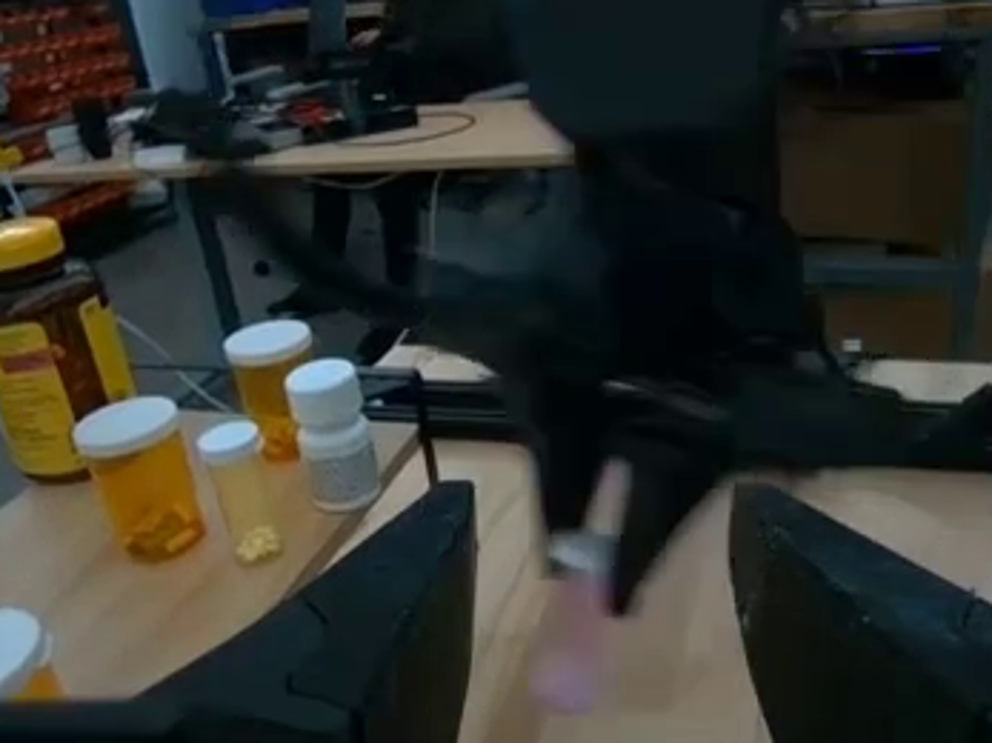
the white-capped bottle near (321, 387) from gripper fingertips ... 342 mm
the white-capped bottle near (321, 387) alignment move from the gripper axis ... left: 111 mm, then down: 99 mm
